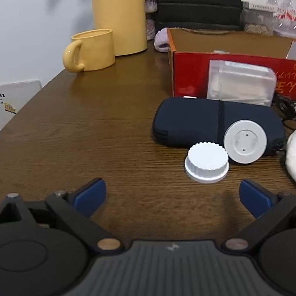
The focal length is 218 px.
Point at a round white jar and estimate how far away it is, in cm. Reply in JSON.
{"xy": [244, 141], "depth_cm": 19.0}
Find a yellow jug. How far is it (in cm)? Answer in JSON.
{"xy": [119, 8], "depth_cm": 44.0}
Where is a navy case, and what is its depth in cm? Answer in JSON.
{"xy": [196, 123], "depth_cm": 21.4}
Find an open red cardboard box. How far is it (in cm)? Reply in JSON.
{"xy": [191, 73], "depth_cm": 28.2}
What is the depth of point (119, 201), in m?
0.168
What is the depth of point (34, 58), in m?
0.767
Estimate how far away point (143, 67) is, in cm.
43.0
